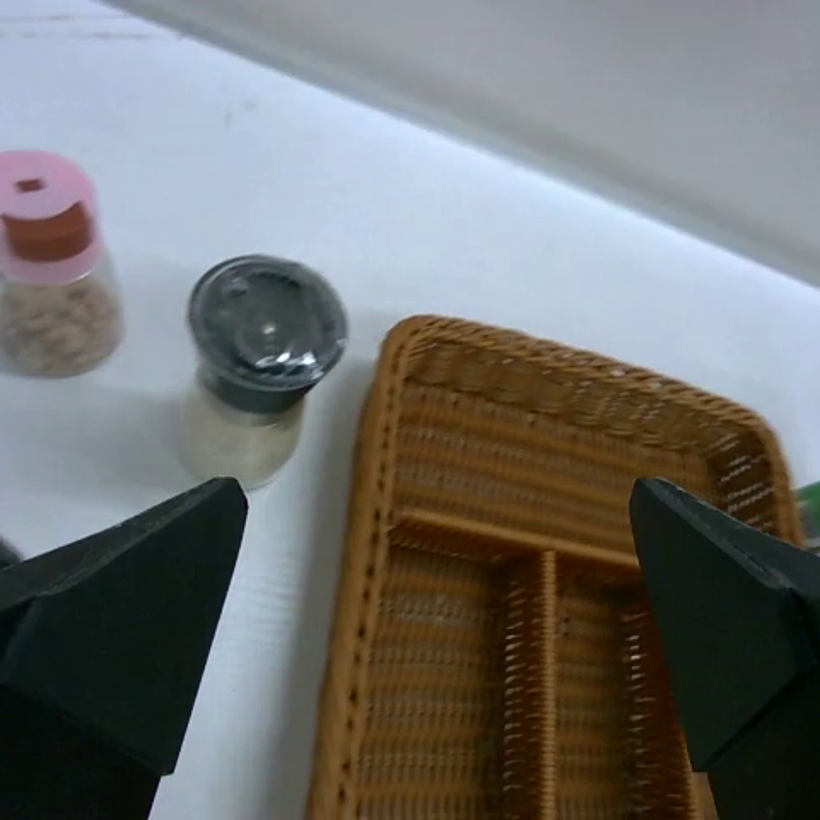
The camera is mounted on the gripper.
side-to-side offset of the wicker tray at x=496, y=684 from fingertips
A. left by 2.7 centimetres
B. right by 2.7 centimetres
B. right by 2.7 centimetres
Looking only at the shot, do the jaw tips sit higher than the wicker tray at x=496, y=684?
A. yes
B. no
A. yes
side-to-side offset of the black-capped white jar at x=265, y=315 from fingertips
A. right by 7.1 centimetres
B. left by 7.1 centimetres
B. left by 7.1 centimetres
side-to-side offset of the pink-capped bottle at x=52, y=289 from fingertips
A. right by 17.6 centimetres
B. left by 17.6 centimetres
B. left by 17.6 centimetres
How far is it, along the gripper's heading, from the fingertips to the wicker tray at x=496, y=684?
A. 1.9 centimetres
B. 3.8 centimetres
B. 3.8 centimetres
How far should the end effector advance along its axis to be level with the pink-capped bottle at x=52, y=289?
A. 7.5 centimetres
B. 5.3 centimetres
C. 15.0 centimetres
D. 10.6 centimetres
C. 15.0 centimetres
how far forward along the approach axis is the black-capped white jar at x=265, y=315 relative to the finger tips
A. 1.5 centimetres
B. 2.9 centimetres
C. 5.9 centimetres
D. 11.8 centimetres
D. 11.8 centimetres
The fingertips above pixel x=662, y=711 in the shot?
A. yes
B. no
A. yes
